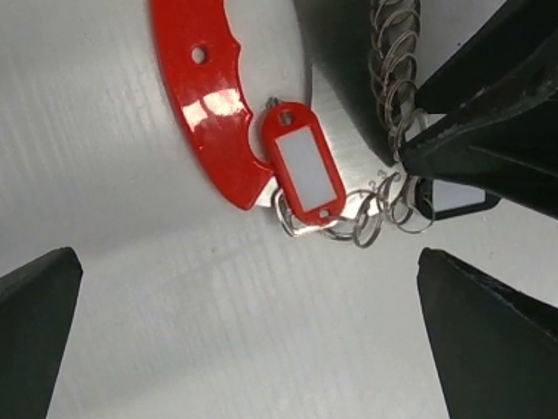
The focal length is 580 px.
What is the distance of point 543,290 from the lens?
0.943 ft

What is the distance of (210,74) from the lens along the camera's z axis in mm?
206

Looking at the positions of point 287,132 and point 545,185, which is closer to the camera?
point 545,185

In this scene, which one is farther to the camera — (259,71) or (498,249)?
(498,249)

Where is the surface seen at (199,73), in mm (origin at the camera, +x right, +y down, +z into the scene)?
(-29, -48, 205)

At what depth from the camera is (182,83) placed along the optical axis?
20.3cm

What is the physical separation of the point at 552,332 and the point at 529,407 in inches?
0.49

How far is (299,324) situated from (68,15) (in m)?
0.147

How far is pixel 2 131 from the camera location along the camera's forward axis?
188 mm

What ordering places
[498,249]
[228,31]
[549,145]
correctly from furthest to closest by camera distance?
[498,249], [228,31], [549,145]

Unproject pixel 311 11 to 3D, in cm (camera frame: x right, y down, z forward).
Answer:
(1.2, -7.5, 21.9)

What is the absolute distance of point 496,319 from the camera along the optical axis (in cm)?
10.5

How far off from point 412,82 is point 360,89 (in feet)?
0.073

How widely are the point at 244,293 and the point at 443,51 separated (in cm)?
13.0

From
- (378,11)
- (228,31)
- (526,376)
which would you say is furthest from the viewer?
(378,11)

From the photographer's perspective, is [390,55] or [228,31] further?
[390,55]

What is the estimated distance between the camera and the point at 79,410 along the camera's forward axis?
215 millimetres

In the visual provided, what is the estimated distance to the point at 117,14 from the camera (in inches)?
7.66

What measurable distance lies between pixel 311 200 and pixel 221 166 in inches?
1.51

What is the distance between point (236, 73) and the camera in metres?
0.210

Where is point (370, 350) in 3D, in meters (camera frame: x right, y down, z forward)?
(0.040, 0.061, 0.257)

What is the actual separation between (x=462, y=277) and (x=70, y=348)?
5.82 inches

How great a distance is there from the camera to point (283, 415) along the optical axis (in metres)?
0.247
